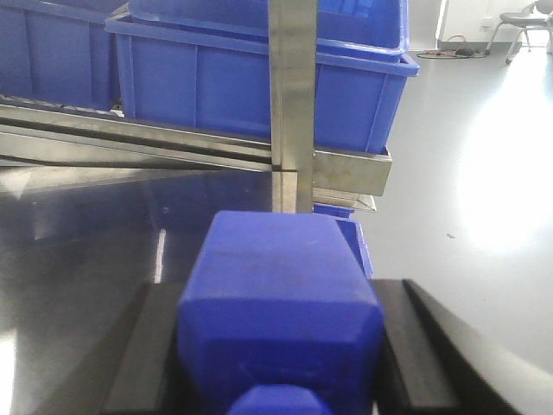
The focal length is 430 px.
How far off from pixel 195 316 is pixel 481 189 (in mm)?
2203

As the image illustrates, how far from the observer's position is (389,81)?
660mm

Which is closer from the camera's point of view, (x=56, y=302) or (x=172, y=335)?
(x=172, y=335)

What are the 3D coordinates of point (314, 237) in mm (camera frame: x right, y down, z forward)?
(10, 11, 107)

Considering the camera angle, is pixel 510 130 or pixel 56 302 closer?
pixel 56 302

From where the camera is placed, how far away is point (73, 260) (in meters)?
0.471

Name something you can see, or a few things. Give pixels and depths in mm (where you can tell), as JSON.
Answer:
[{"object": "square upright post", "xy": [292, 94], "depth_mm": 603}, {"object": "glossy grey floor", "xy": [483, 199], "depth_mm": 1972}, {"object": "distant chair", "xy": [519, 16]}]

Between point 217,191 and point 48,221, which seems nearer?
point 48,221

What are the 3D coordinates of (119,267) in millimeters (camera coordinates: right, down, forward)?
(-167, 81, 461)

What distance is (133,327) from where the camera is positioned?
89 mm

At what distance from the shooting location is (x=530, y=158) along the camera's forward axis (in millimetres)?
2330

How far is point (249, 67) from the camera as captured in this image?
2.179 ft

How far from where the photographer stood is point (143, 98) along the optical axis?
694 millimetres

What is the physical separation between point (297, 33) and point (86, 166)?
392 mm

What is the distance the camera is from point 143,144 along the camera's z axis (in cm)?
69.7

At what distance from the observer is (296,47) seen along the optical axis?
22.48 inches

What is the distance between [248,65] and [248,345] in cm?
62.8

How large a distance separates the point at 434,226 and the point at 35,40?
5.110 ft
